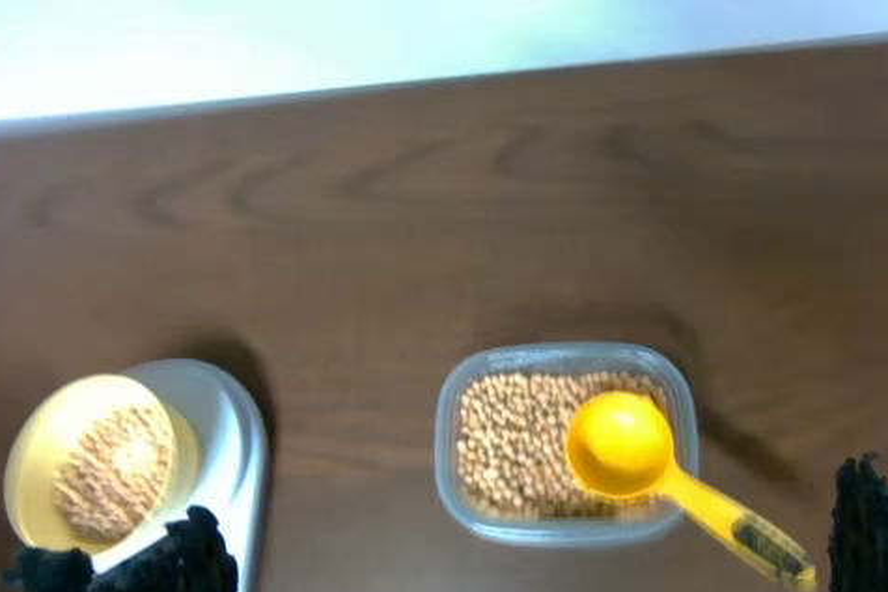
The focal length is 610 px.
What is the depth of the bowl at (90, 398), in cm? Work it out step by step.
Physical size ≈ 12.6 cm
Edge pixels: (11, 448), (193, 484)
Size in pixels = sqrt((193 - 11)^2 + (484 - 448)^2) = 186 px
Depth = focal length * physical size / size in pixels = 610 * 12.6 / 186 = 41.3 cm
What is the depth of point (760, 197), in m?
0.48
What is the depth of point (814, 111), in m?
0.50
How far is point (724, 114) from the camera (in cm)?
50.9
